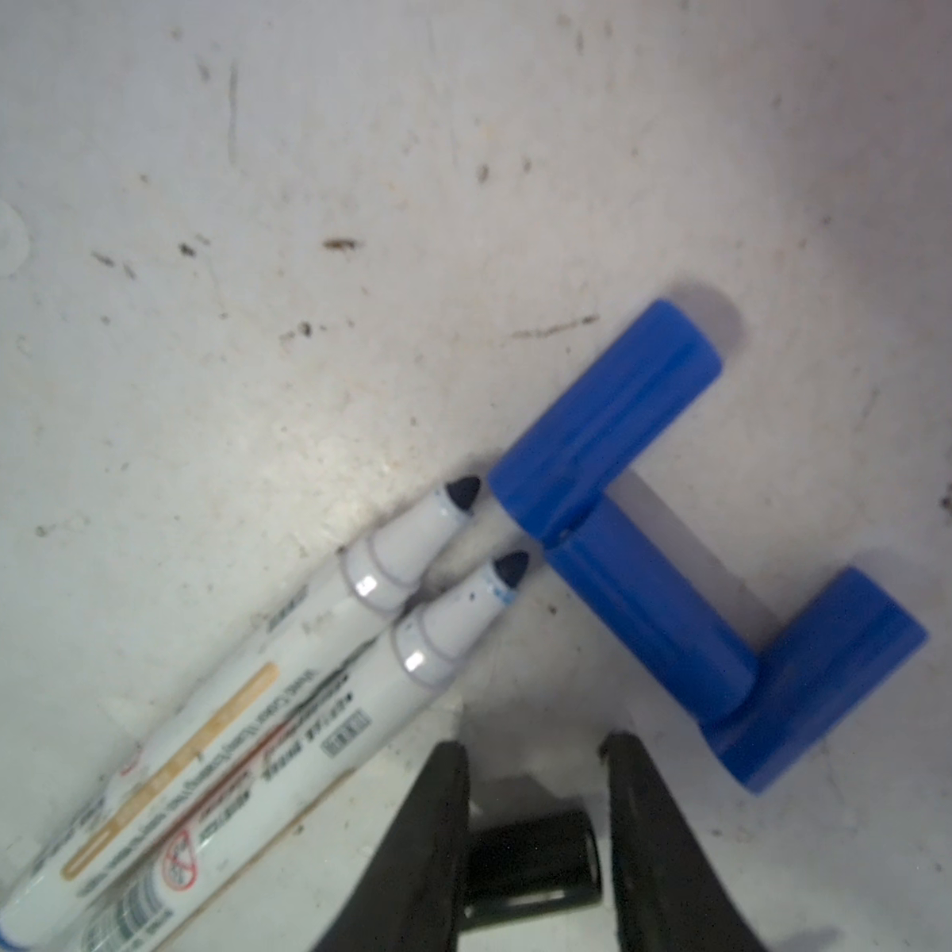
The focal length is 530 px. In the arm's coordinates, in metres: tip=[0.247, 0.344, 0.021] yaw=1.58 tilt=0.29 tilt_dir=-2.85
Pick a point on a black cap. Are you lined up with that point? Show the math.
Black cap: pixel (533, 865)
Where the gripper would land: (527, 751)
Gap right in the picture ≈ 0.001 m
Gap up in the picture ≈ -0.016 m
Picture right, in the arm's axes = (cos(yaw), sin(yaw)) = (cos(1.58), sin(1.58)) = (-0.009, 1.000)
Picture up, in the arm's axes = (-sin(yaw), cos(yaw)) = (-1.000, -0.009)
Move = gap right * picture right + gap up * picture up = 0.001 * (-0.009, 1.000) + (-0.016) * (-1.000, -0.009) = (0.016, 0.001) m
Goal = tip + move = (0.247, 0.344) + (0.016, 0.001) = (0.263, 0.345) m
Distance to move = sqrt(0.016^2 + 0.001^2) = 0.016 m
Lined up (within 0.02 m)? 0.016 < 0.02, so yes
